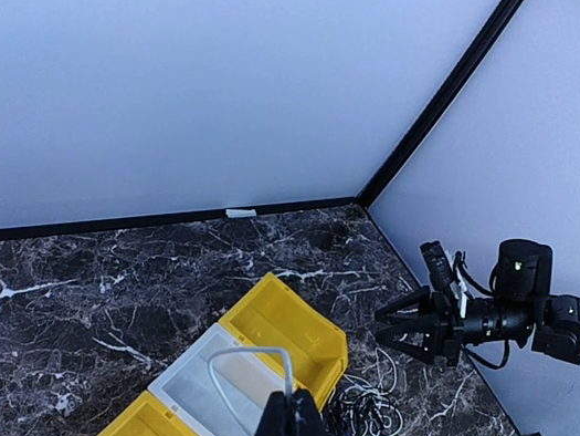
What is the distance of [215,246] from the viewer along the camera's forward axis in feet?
2.021

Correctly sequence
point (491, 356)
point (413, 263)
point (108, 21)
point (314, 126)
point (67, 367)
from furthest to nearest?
1. point (413, 263)
2. point (491, 356)
3. point (314, 126)
4. point (67, 367)
5. point (108, 21)

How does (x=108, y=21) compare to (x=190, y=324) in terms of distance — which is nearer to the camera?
(x=108, y=21)

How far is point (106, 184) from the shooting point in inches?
20.12

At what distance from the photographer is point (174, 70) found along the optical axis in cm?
42.8

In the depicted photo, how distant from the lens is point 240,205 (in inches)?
28.69

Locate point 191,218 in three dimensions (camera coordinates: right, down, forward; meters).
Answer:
(-0.172, 0.001, 0.648)

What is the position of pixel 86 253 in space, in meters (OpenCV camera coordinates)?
(-0.291, 0.054, 0.490)

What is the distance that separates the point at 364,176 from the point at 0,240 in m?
0.765

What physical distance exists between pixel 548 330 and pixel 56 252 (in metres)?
0.642

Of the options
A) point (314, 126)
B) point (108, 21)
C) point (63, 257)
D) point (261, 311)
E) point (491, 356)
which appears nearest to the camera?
point (108, 21)

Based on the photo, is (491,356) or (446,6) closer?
(446,6)

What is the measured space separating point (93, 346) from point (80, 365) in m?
0.032

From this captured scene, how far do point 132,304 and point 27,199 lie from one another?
8.40 inches

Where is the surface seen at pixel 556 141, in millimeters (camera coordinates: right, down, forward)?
(514, -142, 596)

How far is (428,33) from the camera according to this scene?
1.962 ft

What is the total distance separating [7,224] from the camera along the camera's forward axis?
1.483ft

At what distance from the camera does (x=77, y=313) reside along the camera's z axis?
426 millimetres

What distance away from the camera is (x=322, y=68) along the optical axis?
21.64 inches

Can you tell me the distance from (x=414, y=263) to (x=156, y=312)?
62.9 centimetres

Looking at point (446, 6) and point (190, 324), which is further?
point (446, 6)

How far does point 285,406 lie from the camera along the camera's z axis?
0.289ft

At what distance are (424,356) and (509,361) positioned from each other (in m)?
0.455
